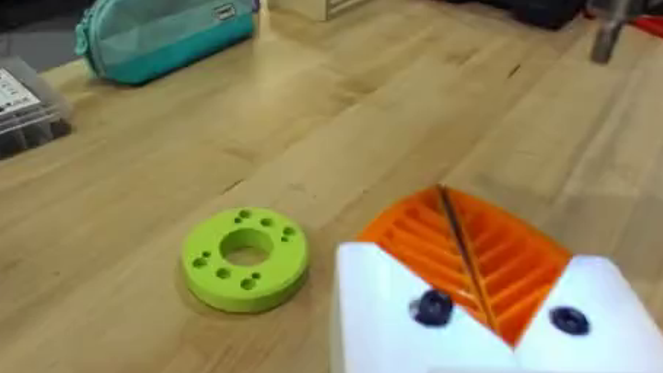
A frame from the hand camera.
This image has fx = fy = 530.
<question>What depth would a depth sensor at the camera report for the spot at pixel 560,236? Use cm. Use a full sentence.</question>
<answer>From the lens, the spot at pixel 560,236 is about 43.4 centimeters away.</answer>
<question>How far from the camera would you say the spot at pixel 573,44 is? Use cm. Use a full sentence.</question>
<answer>The depth of the spot at pixel 573,44 is 75.3 centimeters.</answer>
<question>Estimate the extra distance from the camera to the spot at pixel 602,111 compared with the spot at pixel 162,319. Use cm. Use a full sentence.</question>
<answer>The front-to-back separation from the spot at pixel 162,319 back to the spot at pixel 602,111 is 25.7 centimeters.</answer>
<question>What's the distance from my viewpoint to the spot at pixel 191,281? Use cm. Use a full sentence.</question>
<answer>The distance from the camera to the spot at pixel 191,281 is 35.3 centimeters.</answer>
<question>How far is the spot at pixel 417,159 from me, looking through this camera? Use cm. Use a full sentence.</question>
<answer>The depth of the spot at pixel 417,159 is 50.9 centimeters.</answer>
